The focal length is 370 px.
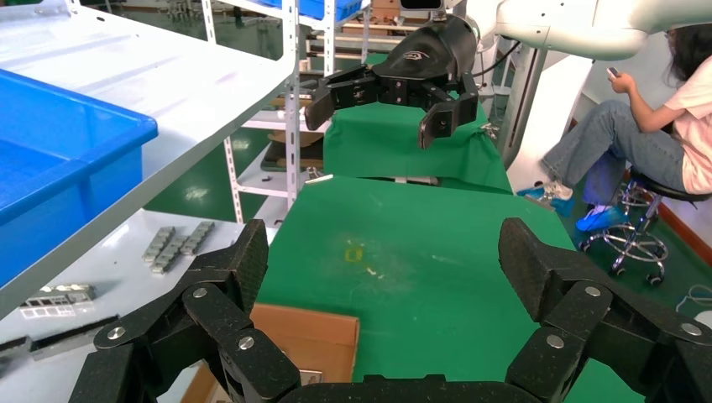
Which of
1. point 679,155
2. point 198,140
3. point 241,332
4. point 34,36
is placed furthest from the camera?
point 679,155

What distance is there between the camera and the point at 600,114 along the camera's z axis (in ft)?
5.414

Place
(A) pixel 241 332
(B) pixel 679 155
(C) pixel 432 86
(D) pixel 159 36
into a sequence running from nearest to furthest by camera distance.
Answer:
1. (A) pixel 241 332
2. (C) pixel 432 86
3. (D) pixel 159 36
4. (B) pixel 679 155

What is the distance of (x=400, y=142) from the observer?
1373 millimetres

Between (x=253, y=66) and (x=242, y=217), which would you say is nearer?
(x=253, y=66)

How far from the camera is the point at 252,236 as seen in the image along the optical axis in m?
0.139

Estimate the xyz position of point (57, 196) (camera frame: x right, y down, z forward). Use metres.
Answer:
(-0.211, -0.007, 0.255)

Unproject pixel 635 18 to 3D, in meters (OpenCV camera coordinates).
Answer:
(0.383, -0.257, 0.498)

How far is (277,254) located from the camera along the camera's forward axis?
2.229 feet

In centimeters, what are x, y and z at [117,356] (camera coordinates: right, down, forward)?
(-5.7, 3.6, 8.6)

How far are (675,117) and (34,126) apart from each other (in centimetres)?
204.8

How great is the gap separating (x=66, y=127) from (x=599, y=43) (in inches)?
26.53

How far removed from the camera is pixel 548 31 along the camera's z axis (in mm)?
531

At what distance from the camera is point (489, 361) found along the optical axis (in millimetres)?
519

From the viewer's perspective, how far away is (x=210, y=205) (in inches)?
87.92

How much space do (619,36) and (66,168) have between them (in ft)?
2.201

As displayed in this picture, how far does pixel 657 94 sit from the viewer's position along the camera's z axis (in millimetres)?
2575

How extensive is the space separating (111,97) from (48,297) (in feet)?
1.468

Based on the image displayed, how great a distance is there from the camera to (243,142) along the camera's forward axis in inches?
116.99

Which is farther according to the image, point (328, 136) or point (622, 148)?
point (622, 148)

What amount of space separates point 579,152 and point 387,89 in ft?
5.784

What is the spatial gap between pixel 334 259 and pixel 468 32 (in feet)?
1.422
